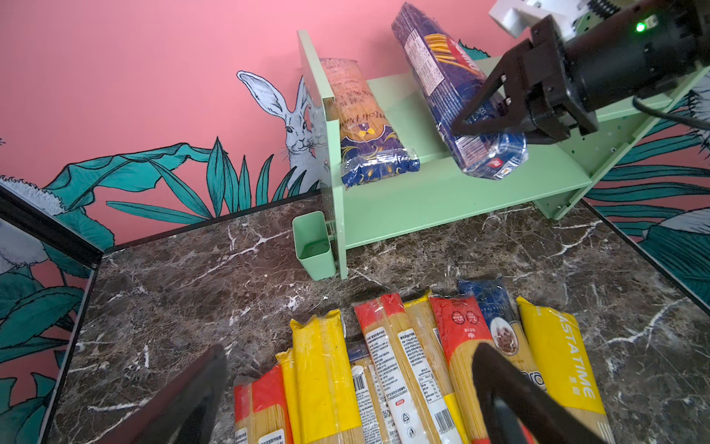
### Operator question: how far should I jog the arm left/right and up/down to center on the Barilla pack at pixel 433,65?
10.6 centimetres right, 10.3 centimetres up

### Lateral offset, tool tip to the single cup at pixel 313,246?
6.6 centimetres left

### Looking down the gripper's axis, how far ahead of the tips is the single cup at pixel 313,246?
37.5 centimetres

### After going 60 centimetres forward, am I still short of the Barilla pack at pixel 433,65? Return a boolean.
false

